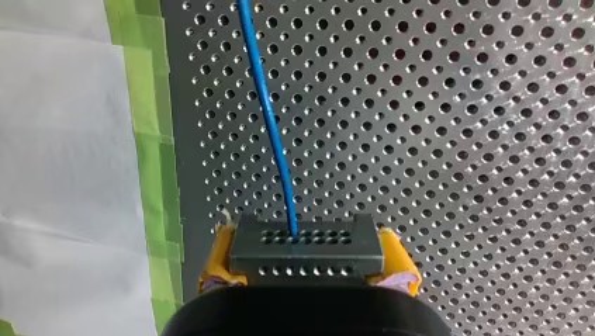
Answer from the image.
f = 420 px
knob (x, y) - Not found.
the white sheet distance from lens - 46.6 cm.
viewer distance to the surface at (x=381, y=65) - 33.8 cm.
